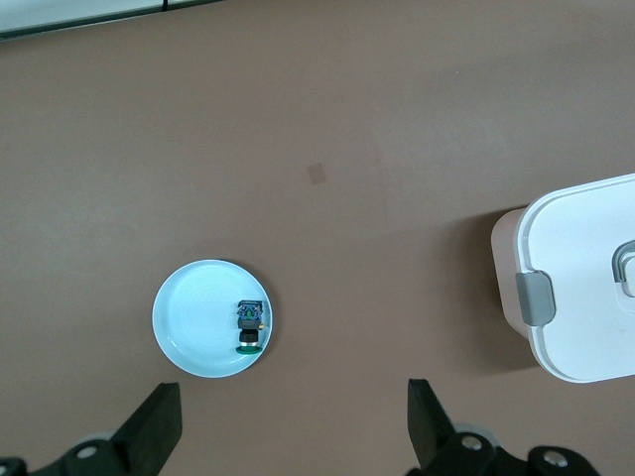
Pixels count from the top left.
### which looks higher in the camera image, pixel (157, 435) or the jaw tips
In the camera image, the jaw tips appear higher than pixel (157, 435).

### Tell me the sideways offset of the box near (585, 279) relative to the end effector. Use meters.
Roughly 0.320 m right.

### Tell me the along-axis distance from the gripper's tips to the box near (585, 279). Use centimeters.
Around 28.3 cm forward.

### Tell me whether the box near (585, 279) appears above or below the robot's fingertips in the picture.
The box near (585, 279) appears above the robot's fingertips in the picture.

